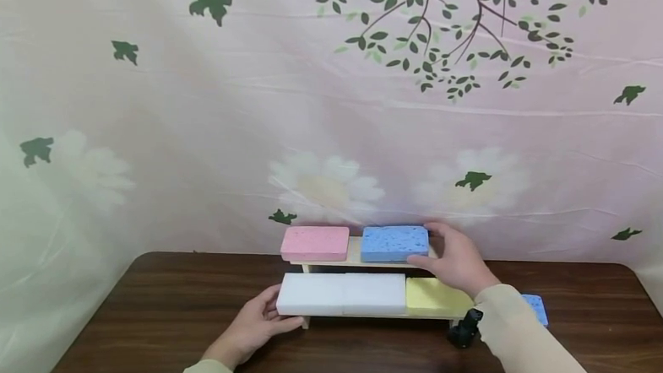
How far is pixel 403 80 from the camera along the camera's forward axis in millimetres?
459

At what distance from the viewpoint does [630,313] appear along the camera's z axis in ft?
1.991

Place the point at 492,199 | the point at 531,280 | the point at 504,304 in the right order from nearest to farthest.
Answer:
the point at 504,304 → the point at 492,199 → the point at 531,280

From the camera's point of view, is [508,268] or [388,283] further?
[508,268]

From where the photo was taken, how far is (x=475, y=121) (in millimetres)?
486

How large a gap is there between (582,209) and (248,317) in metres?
0.587

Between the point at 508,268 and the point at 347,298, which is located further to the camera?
the point at 508,268

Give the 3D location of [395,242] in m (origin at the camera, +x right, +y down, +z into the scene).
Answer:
(0.100, 0.098, 0.602)

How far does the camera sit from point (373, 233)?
2.051 feet

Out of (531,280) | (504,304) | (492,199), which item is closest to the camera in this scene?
(504,304)

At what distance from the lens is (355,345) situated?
613mm

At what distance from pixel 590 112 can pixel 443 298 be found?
1.206 ft

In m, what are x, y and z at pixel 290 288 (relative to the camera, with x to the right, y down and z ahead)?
(-0.065, 0.180, 0.620)

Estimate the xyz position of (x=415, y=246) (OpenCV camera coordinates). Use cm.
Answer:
(13.0, 10.4, 59.2)

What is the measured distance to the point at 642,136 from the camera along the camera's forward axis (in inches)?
19.68

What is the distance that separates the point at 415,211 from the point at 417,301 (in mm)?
162

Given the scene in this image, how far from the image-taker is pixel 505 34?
16.23 inches

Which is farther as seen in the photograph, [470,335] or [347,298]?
[347,298]

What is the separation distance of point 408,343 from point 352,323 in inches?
4.01

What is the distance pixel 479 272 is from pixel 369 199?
216 millimetres

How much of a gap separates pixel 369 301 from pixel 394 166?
0.241 meters

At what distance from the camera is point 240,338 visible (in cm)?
56.0

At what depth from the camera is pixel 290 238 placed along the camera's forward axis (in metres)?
0.657
